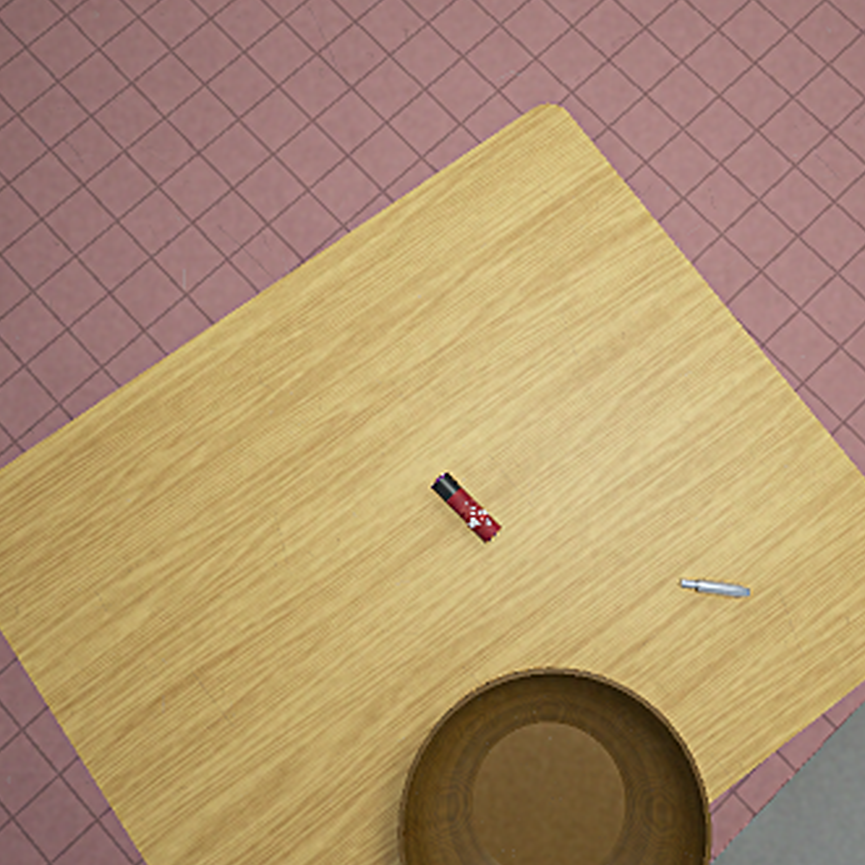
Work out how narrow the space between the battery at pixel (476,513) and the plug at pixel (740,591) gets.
115 millimetres

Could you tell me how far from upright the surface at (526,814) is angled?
90 degrees

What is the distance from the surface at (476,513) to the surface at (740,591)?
169 millimetres

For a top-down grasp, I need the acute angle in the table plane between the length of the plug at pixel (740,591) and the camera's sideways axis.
9 degrees

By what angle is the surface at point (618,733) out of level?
37 degrees

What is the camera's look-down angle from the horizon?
77 degrees

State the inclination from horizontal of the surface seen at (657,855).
43 degrees

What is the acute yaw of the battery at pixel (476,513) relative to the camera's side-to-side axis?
46 degrees

